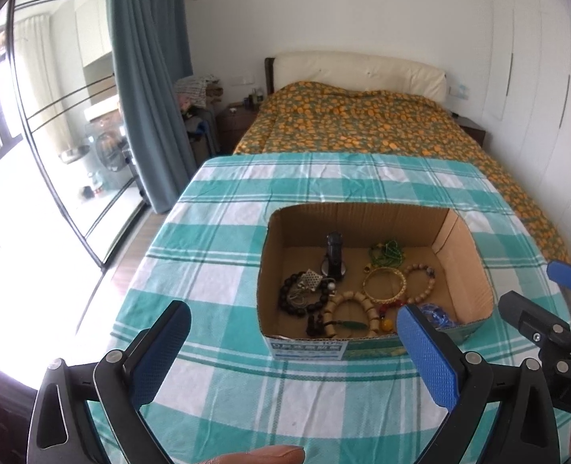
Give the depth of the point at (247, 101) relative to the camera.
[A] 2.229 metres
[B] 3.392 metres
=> A
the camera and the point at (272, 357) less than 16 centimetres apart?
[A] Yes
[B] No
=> B
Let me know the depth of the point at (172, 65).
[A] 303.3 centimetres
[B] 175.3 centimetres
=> B
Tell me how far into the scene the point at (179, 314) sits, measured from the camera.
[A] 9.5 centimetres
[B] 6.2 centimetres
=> A
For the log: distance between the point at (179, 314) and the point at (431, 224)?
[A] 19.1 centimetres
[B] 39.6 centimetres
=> B
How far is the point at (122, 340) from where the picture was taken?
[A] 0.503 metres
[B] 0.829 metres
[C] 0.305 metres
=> C
